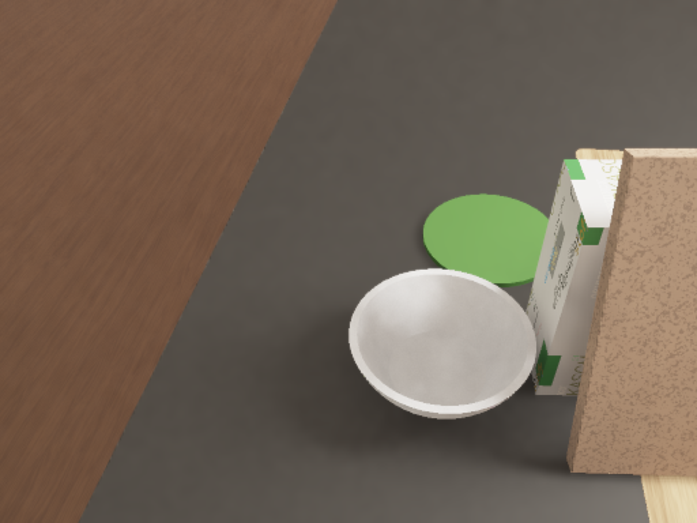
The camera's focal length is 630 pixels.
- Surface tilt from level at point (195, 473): 0°
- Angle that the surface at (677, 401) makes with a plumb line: 17°
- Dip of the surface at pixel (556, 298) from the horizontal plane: 90°
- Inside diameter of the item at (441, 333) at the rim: 4 inches
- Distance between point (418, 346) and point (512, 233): 5 inches
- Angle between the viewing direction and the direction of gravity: 46°
